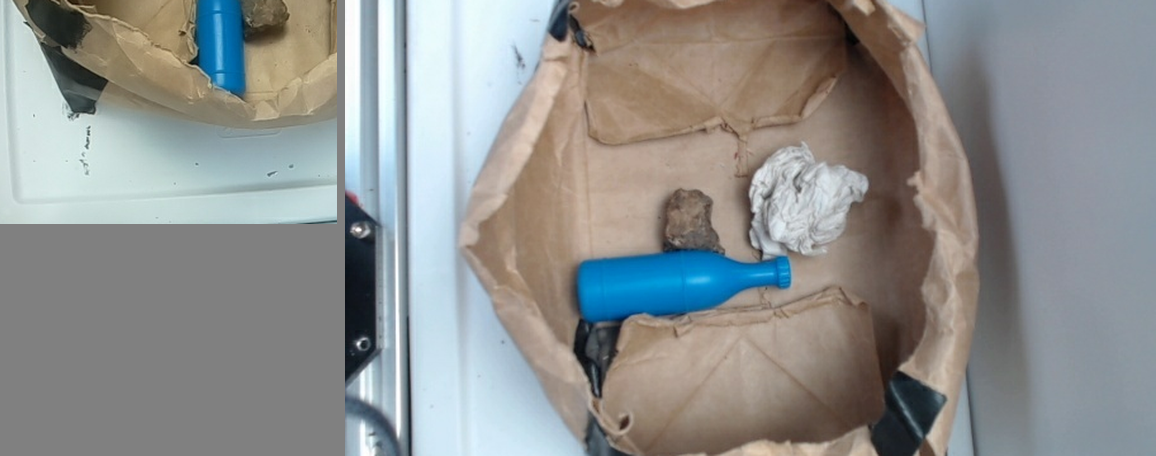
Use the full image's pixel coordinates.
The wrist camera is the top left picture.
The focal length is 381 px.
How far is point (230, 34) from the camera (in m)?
0.257
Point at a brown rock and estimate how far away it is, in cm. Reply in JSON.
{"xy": [263, 14], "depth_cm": 25.7}
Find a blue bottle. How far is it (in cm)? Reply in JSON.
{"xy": [220, 24], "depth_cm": 25.6}
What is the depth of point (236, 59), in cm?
25.9
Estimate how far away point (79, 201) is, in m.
0.282
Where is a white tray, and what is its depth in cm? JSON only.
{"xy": [237, 169], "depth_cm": 28.0}
